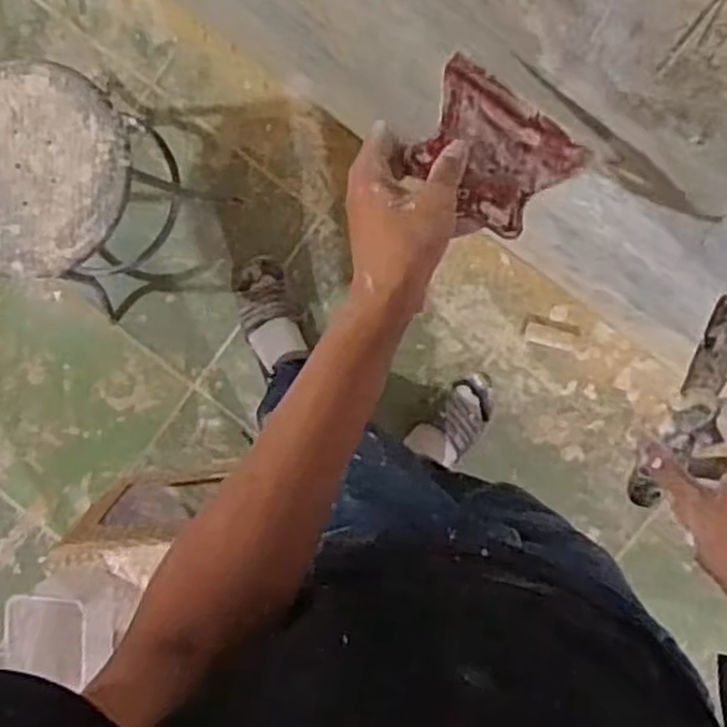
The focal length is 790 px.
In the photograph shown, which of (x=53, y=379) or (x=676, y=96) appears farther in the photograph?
(x=53, y=379)

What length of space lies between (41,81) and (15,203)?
0.165 metres

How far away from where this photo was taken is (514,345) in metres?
1.507

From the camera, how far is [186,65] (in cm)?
152.1

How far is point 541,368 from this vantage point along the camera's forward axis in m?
1.511

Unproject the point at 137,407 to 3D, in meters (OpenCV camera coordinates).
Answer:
(-0.460, 0.088, 1.582)

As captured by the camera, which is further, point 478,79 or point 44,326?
point 44,326

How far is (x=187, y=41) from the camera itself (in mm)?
1497

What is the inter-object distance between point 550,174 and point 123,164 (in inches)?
25.17

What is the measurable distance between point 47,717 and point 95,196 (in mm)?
795

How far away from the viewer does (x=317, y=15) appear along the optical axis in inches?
33.68

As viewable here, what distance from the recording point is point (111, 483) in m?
1.605

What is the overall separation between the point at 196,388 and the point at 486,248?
629mm

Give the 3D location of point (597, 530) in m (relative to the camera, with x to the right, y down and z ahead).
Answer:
(0.444, 0.318, 1.553)

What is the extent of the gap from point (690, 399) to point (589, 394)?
0.981m

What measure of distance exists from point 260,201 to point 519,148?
97.4 centimetres

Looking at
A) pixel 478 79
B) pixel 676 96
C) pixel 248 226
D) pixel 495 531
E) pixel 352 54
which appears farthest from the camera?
pixel 248 226

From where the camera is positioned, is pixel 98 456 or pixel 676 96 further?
pixel 98 456

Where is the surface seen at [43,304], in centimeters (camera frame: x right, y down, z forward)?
(-64.0, -11.8, 154.3)

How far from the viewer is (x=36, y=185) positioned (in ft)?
3.403

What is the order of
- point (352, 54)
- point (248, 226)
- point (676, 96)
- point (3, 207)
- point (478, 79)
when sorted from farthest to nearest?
point (248, 226), point (3, 207), point (352, 54), point (478, 79), point (676, 96)

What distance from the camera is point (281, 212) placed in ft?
4.891

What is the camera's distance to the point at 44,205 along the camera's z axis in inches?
40.69
